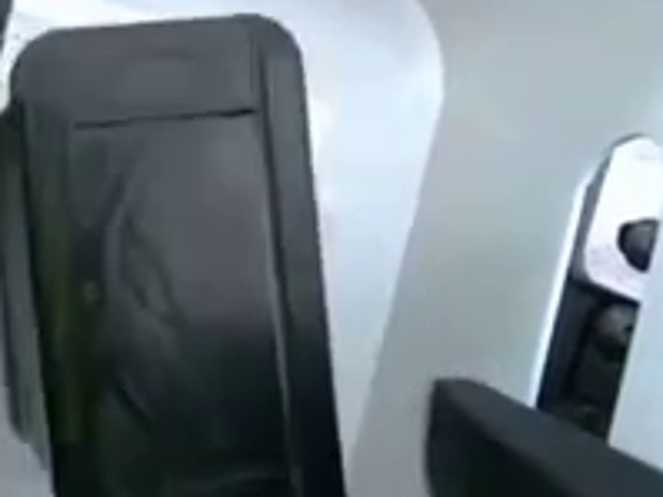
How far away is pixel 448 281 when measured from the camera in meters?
0.193

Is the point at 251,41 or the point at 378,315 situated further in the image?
the point at 378,315

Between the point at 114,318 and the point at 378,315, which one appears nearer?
the point at 114,318

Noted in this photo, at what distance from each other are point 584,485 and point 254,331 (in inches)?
1.59

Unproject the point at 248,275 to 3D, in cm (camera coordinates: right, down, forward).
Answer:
(-0.9, 0.3, 11.3)

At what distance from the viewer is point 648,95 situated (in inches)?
6.02

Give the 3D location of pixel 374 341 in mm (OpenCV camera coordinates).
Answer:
(7, 17, 205)

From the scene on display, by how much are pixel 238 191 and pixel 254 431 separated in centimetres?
2.5

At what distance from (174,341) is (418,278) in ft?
0.313

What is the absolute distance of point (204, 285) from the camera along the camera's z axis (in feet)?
0.365

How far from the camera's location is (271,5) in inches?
7.69

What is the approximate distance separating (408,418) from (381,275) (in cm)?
2.6

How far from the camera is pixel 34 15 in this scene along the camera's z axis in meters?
0.183

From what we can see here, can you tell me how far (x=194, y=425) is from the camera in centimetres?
11.1

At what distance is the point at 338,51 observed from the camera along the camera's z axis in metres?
0.199

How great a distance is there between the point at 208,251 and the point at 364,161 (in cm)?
9.3

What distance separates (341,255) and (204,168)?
0.092 metres

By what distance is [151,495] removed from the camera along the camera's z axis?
0.110 meters

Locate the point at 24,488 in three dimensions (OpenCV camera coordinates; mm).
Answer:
(-54, 43, 185)

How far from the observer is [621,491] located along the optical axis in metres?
0.082
